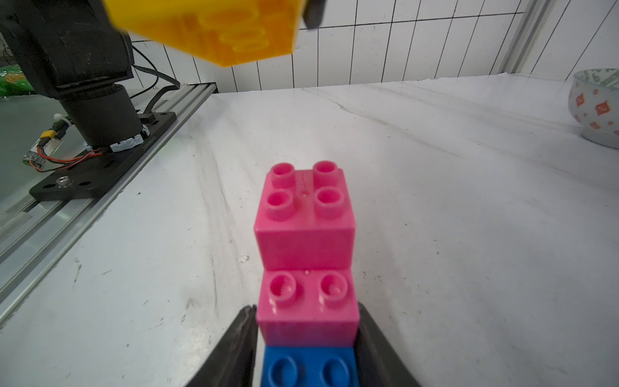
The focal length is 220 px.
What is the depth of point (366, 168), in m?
0.228
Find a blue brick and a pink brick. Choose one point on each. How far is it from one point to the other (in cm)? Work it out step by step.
Blue brick: pixel (295, 367), depth ≈ 7.2 cm
Pink brick: pixel (308, 309), depth ≈ 7.2 cm
Gap in the image plane ≈ 1.8 cm
Depth gap = 7.2 − 7.2 = 0.0 cm
Distance = √(gap in the image plane² + depth gap²) = √(1.8² + 0.0²) = 1.8 cm
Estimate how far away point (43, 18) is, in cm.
17.7
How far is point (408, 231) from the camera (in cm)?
16.3
